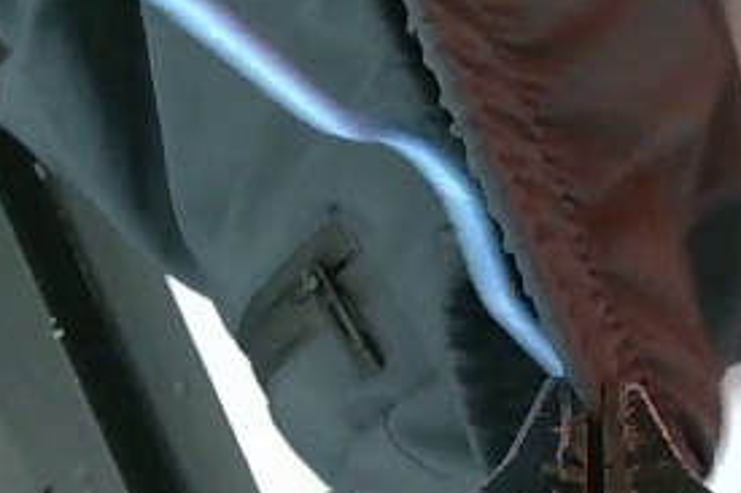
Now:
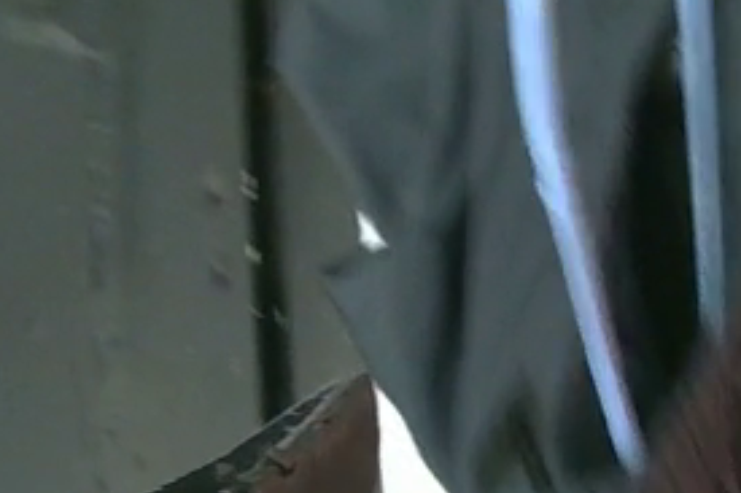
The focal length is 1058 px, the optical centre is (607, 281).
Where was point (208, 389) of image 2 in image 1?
out of view
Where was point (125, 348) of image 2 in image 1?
out of view
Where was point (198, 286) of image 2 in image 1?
out of view
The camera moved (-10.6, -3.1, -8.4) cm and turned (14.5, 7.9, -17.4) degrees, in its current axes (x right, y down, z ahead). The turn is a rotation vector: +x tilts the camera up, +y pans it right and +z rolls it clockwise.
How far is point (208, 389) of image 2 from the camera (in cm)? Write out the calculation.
In image 1: out of view, so can't triangulate
Estimated depth ≈ 39.5 cm
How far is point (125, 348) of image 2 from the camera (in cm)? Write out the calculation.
In image 1: out of view, so can't triangulate
Estimated depth ≈ 39.7 cm
